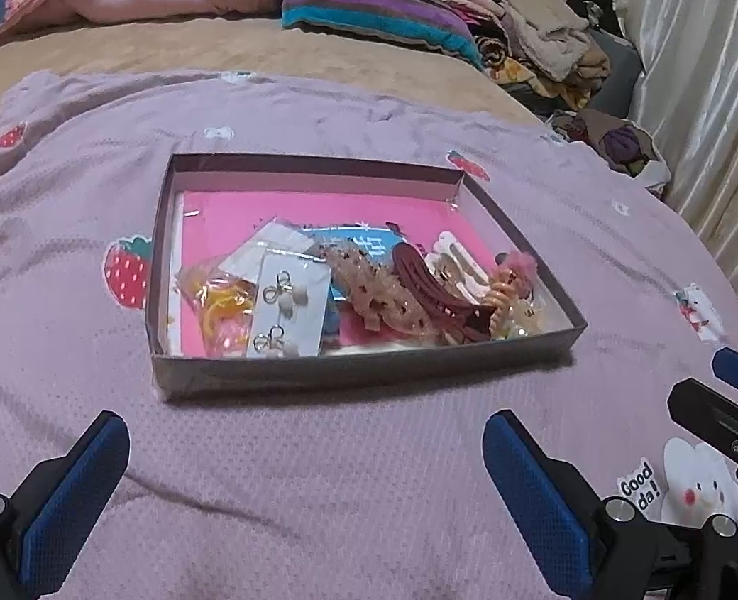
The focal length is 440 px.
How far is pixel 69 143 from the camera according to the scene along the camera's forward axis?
36.4cm

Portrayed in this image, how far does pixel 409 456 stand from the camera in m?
0.238

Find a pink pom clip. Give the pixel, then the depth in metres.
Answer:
(517, 268), 0.350 metres

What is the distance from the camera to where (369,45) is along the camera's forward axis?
3.373 ft

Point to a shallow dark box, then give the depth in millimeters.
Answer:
(361,371), 247 millimeters

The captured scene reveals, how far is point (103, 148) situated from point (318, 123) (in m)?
0.271

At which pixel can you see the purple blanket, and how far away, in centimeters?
[233,520], 18.6 centimeters

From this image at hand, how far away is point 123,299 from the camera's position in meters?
0.261

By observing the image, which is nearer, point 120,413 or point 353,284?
point 120,413

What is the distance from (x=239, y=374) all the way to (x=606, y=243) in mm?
477

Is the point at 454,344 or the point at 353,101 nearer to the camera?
the point at 454,344

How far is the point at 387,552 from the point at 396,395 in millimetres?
98

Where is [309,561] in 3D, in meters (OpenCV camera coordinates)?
(-0.024, 0.126, 0.182)

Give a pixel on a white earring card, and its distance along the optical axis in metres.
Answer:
(287,307), 0.247 metres

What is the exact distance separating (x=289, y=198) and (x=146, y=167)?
143 mm

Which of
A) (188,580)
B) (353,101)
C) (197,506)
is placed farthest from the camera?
(353,101)

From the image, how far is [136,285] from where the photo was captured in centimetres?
27.2

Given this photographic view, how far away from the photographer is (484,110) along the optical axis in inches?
32.04

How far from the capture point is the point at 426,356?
0.840 ft

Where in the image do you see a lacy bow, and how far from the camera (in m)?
(368, 290), 0.283 m

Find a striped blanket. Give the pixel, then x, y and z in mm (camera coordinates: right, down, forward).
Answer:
[375, 13], at (48, -801, 1041)

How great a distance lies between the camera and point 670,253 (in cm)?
53.5

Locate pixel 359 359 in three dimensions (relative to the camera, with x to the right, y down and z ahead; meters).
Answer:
(-0.005, 0.032, 0.237)
